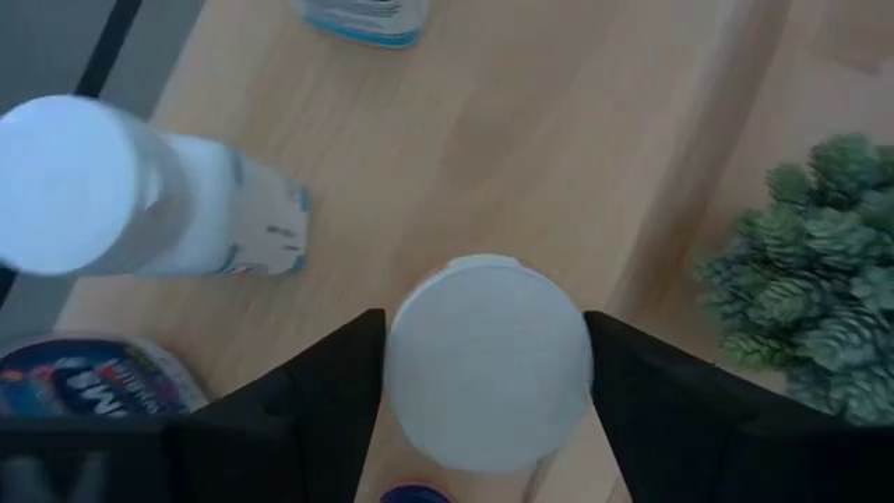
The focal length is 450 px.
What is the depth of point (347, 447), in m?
0.077
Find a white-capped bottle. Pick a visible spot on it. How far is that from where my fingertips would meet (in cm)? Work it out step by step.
Where the fingertips would meet: pixel (491, 335), depth ≈ 11.0 cm
White-capped bottle: pixel (132, 200), depth ≈ 9.1 cm
Forward = object depth - fingertip depth = 9.1 - 11.0 = -1.9 cm
Right of the fingertips ≈ -7.5 cm
Down from the fingertips ≈ -3.0 cm
Straight-line distance = √(forward² + right² + down²) = √((-1.9)² + (-7.5)² + (-3.0)²) = 8.3 cm
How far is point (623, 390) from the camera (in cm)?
8.7
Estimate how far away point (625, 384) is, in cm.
8.6
